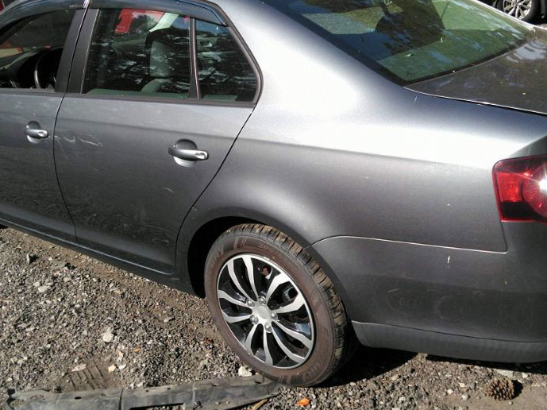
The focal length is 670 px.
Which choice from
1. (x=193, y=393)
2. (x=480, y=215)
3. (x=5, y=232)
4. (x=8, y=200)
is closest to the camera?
(x=480, y=215)

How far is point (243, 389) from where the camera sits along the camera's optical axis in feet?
9.98

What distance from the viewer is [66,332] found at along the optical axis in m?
3.66

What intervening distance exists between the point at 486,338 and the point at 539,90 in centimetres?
94

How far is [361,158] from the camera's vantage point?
8.03 feet

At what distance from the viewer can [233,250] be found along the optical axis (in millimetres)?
2924

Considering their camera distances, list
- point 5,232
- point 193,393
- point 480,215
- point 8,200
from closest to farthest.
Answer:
point 480,215, point 193,393, point 8,200, point 5,232

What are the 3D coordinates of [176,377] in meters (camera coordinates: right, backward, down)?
(-0.46, -3.20, 0.81)

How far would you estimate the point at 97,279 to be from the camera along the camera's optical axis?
418 cm

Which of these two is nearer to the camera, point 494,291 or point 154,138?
point 494,291

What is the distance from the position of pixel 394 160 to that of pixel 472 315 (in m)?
0.62

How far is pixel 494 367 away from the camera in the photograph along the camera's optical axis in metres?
3.03

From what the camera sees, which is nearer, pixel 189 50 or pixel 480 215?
pixel 480 215

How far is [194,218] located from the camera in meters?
3.00

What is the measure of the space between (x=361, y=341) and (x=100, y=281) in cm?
201

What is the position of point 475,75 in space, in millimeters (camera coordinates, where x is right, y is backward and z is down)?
(818, -2666, -524)

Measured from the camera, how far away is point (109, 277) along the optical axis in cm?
418

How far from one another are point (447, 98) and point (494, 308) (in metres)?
0.77

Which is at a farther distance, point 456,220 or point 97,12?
point 97,12

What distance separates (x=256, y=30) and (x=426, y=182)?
1.03 m

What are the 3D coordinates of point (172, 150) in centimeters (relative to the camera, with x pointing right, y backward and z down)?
(-45, -300, -24)

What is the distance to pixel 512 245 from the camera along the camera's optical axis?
2236mm

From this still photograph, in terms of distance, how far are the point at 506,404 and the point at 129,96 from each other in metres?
2.21
